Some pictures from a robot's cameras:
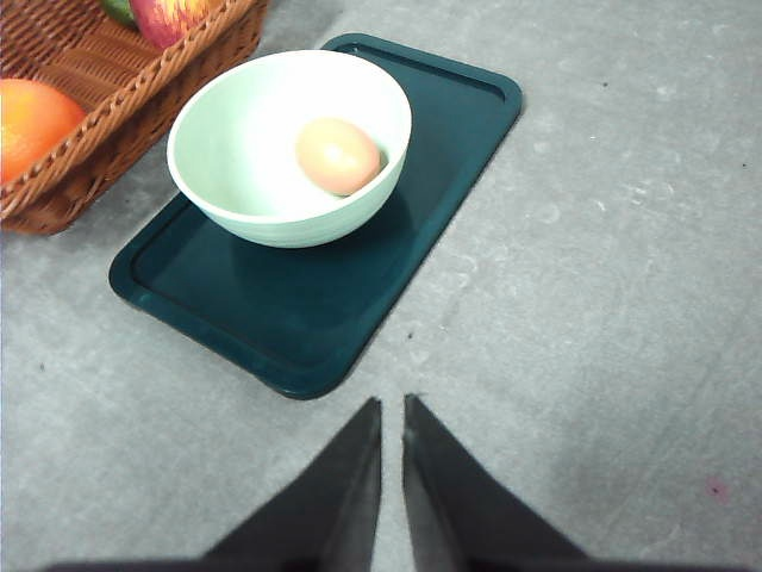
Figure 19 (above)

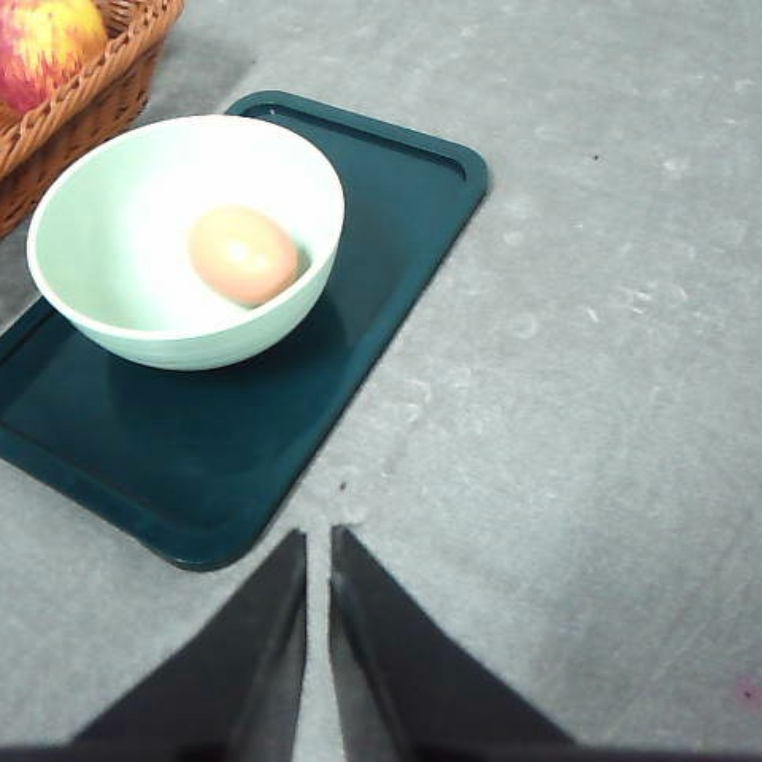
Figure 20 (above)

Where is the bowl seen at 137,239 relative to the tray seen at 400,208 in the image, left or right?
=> left
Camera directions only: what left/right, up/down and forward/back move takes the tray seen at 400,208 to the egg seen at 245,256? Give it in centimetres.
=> left by 7.6 centimeters / down by 3.6 centimeters / back by 6.6 centimeters
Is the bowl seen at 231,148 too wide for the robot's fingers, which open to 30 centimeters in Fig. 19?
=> no
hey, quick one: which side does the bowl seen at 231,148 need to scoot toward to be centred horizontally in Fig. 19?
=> right
